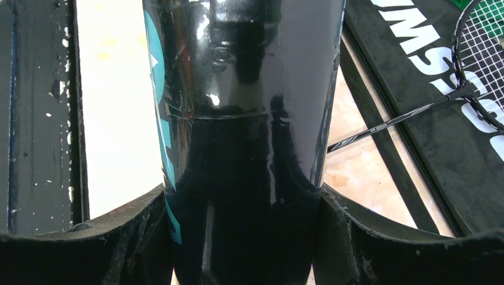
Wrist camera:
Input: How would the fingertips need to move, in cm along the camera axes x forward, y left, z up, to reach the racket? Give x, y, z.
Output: (16.4, -28.0, 14.0)
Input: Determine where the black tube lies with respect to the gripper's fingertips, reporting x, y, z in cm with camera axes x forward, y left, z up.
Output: (-8.7, -0.2, 4.2)
